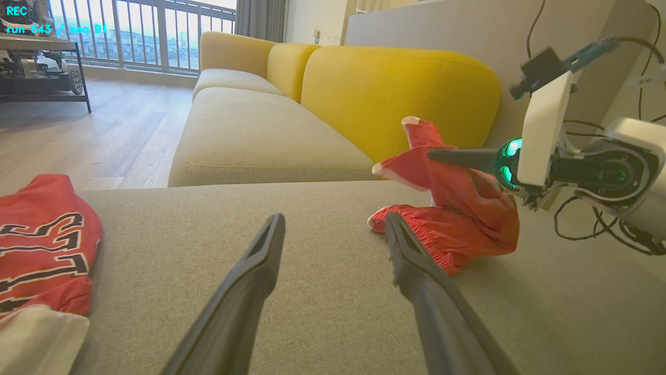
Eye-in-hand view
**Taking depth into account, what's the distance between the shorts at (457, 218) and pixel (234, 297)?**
The distance is about 11.8 inches.

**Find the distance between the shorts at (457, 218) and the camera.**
Close to 12.2 inches.

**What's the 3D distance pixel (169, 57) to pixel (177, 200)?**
Somewhere around 150.9 inches.

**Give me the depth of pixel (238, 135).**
The depth is 27.8 inches.

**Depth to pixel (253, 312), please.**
About 2.8 inches from the camera.

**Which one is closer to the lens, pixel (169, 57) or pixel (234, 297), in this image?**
The closer one is pixel (234, 297).

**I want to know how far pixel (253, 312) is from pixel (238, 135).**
The distance is about 27.9 inches.

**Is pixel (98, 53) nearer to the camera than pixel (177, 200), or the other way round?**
Pixel (177, 200), it seems.

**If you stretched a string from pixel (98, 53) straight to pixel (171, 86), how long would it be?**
Just about 34.4 inches.

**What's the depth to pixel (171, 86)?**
Close to 124.5 inches.

